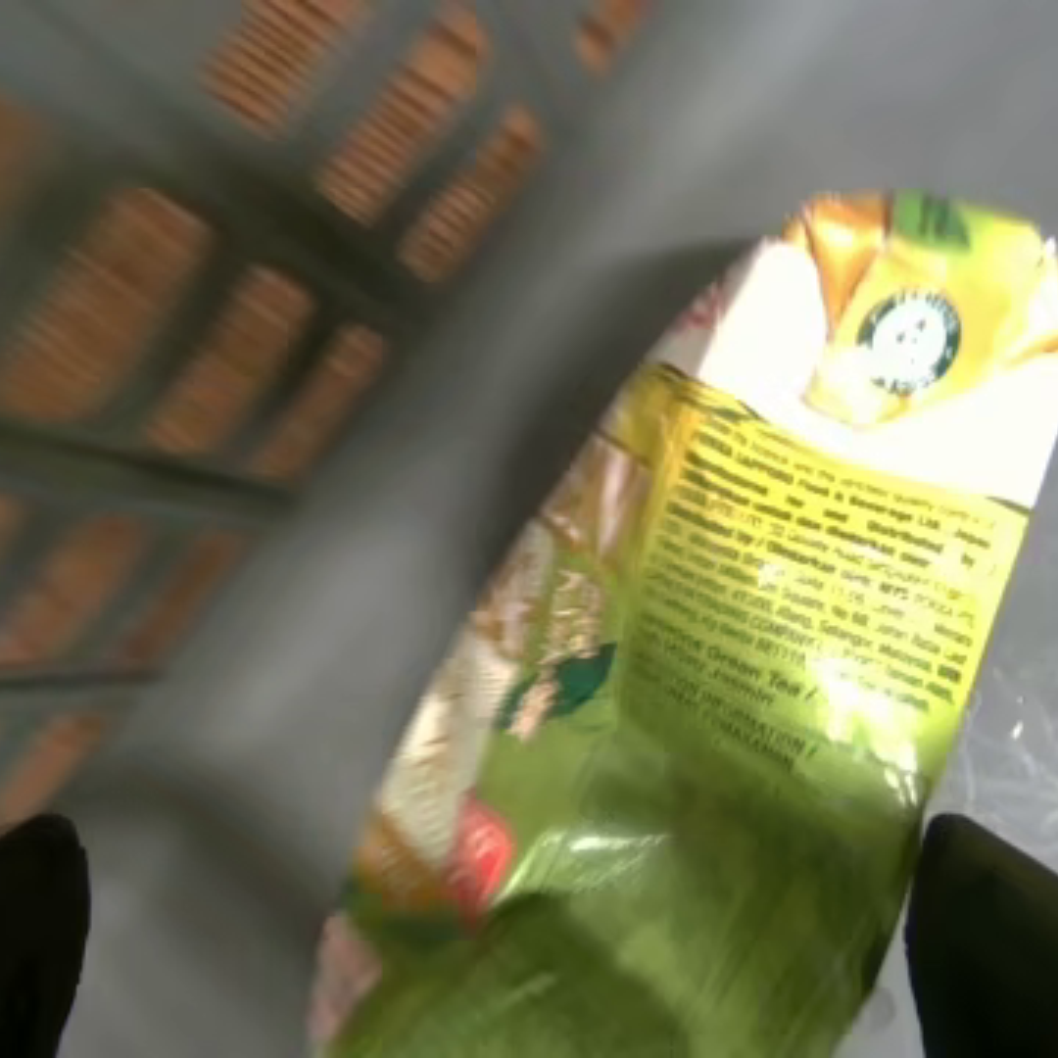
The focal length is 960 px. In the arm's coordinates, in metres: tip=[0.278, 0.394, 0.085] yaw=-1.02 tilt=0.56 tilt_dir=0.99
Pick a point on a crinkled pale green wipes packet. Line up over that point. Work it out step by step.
Crinkled pale green wipes packet: at (792, 700)
Going straight down, the gripper lands at: (570, 759)
Error right in the image ≈ 0.031 m
Error up in the image ≈ 0.018 m
Image right, in the arm's axes = (cos(yaw), sin(yaw)) = (cos(-1.02), sin(-1.02)) = (0.523, -0.852)
Image up, in the arm's axes = (-sin(yaw), cos(yaw)) = (0.852, 0.523)
Move = error right × image right + error up × image up = 0.031 × (0.523, -0.852) + 0.018 × (0.852, 0.523) = (0.032, -0.017) m
New position = tip + move = (0.278, 0.394) + (0.032, -0.017) = (0.310, 0.377) m
Length of the move = √(0.032² + (-0.017)²) = 0.036 m
Lined up before the move (within 0.02 m)? 0.036 ≥ 0.02, so no
